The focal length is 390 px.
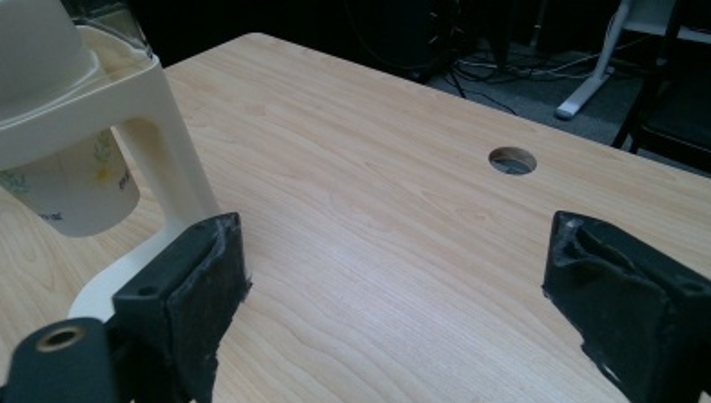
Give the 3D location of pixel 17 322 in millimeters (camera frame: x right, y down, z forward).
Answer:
(-268, 96, 312)

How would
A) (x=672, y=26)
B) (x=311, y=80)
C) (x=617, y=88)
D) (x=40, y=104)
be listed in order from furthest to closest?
(x=617, y=88) > (x=672, y=26) > (x=311, y=80) > (x=40, y=104)

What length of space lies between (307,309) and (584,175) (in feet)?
1.001

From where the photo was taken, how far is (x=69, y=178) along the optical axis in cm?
20.9

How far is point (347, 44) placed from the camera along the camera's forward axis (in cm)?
162.1

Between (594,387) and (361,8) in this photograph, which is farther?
(361,8)

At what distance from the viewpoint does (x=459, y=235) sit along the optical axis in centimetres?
34.7

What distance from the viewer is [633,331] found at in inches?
2.69

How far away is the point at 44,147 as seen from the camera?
179mm

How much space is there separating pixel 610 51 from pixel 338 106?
1671mm

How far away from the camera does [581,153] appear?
420 millimetres

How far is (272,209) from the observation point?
0.386m

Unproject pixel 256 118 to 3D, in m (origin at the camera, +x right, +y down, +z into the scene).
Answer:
(-0.127, -0.106, 0.507)

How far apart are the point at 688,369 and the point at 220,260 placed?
0.086 meters

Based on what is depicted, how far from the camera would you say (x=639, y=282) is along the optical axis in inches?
2.62

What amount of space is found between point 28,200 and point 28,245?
0.691 feet

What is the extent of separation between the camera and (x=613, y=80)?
1.798 metres

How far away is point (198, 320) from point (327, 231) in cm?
28.8

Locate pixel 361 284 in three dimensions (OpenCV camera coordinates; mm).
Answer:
(5, 67, 317)

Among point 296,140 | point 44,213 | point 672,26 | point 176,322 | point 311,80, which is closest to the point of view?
point 176,322

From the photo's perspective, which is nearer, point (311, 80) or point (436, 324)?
point (436, 324)

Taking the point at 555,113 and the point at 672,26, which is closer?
the point at 672,26

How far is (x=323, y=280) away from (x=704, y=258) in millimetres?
310
